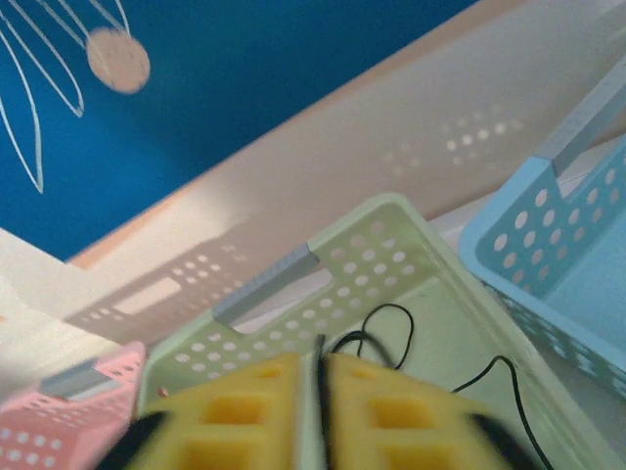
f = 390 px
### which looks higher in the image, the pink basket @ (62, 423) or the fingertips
The fingertips.

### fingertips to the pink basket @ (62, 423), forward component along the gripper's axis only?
17.6 cm.

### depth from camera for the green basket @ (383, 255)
24.4 cm.

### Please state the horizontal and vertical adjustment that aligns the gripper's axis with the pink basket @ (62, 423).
24.4 cm left; 25.6 cm down.

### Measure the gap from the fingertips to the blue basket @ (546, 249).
16.0 cm.

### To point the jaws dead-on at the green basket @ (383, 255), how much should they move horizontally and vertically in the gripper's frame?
4.3 cm right; 4.9 cm down.

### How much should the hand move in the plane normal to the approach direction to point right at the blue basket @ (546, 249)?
11.9 cm right; 2.3 cm down.

